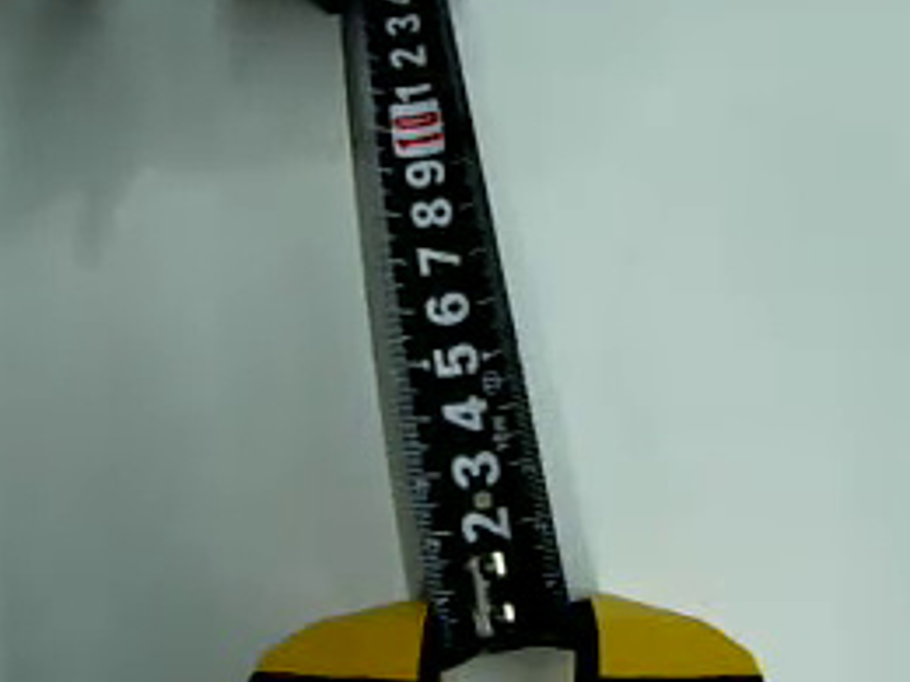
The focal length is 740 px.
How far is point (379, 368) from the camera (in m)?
0.14
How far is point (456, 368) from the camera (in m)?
0.12
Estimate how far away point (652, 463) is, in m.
0.14
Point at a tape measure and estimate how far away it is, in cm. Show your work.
Location: (456, 407)
Endpoints: (376, 330), (507, 304)
Size in pixels = √((507 − 376)² + (330 − 304)²) = 134 px
Real size ≈ 2.4 cm
Distance = focal length × real size / size in pixels = 740 × 2.4 / 134 = 13.3 cm
